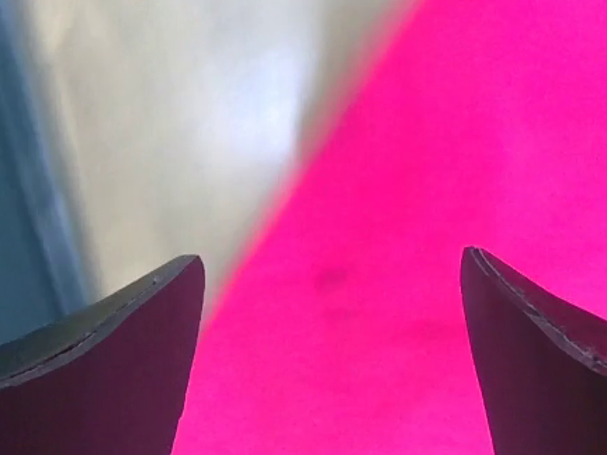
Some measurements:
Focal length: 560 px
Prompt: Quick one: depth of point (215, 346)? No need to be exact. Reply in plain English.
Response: The camera is 26 cm from point (215, 346).

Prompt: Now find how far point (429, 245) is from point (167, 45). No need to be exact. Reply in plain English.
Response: That's roughly 13 cm.

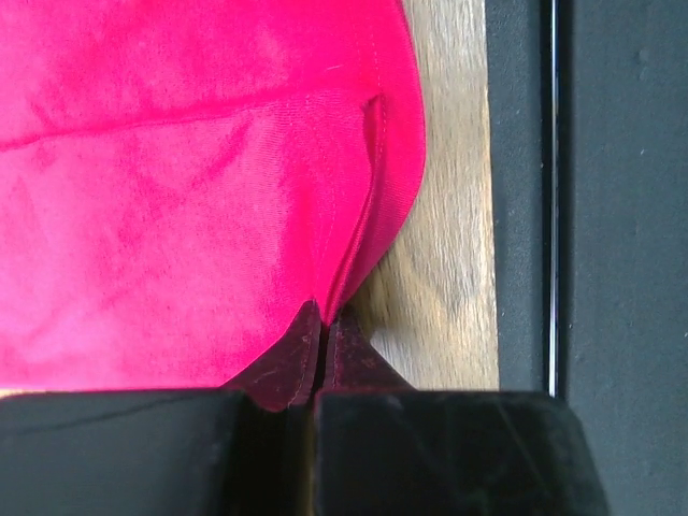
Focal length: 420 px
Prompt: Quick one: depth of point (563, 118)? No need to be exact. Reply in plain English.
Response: The camera is 12 cm from point (563, 118).

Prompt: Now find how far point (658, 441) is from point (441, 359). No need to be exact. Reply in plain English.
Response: That's roughly 8 cm.

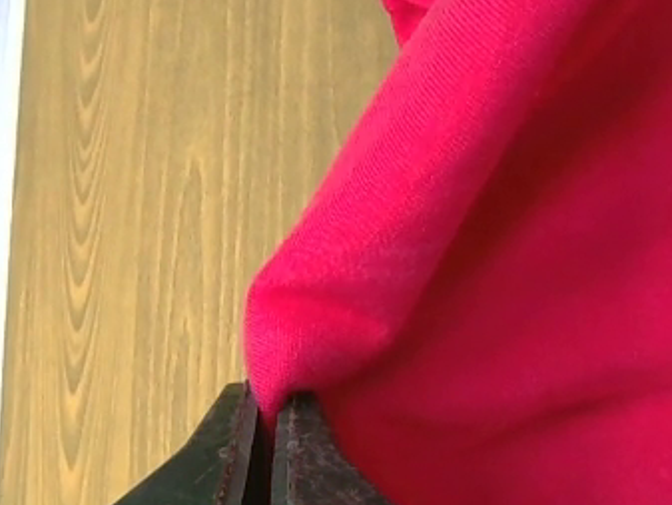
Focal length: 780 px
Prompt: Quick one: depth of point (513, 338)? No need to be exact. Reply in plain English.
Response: The camera is 17 cm from point (513, 338).

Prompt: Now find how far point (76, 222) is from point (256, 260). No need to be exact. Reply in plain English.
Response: That's roughly 12 cm.

